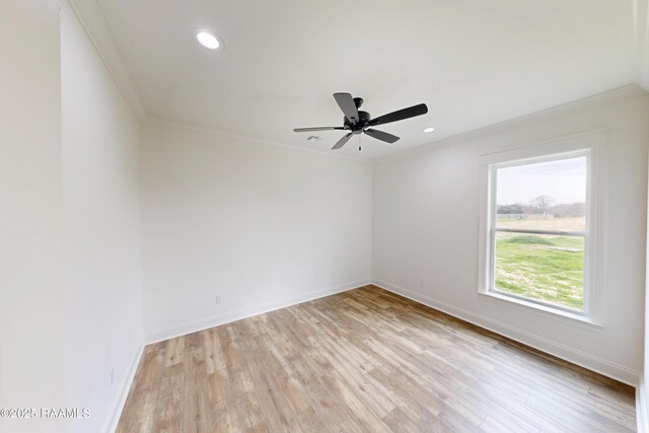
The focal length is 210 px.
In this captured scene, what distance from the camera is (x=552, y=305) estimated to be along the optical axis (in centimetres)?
231

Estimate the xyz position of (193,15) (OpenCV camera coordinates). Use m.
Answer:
(-0.73, -1.11, 1.18)

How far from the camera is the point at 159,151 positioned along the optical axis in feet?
8.08

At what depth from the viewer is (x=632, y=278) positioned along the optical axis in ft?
6.00

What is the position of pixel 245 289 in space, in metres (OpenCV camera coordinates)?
(-1.13, 1.05, 3.04)

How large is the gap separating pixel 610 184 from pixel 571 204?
33cm

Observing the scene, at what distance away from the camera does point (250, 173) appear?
306 centimetres

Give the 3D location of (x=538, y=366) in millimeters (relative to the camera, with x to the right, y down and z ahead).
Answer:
(2075, 1452, 2051)

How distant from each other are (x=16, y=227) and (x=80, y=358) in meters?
0.79

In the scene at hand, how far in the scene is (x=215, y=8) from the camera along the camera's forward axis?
113 centimetres

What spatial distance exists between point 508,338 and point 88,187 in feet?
13.4

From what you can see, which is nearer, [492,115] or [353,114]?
[353,114]

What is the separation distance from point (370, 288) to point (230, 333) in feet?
8.41

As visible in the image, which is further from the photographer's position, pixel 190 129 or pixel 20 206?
pixel 190 129

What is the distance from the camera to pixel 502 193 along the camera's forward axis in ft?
8.94

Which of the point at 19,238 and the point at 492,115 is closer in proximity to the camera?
the point at 19,238

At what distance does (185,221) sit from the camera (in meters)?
2.61

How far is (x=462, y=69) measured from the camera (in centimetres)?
162

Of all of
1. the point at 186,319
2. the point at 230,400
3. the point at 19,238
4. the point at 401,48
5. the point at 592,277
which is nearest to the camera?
the point at 19,238

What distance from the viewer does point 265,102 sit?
6.92 feet

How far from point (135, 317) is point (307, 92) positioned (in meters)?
2.79

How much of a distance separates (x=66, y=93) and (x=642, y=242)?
4.06 m

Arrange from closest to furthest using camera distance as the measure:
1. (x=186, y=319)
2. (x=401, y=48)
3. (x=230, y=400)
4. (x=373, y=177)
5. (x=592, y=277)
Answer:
1. (x=401, y=48)
2. (x=230, y=400)
3. (x=592, y=277)
4. (x=186, y=319)
5. (x=373, y=177)
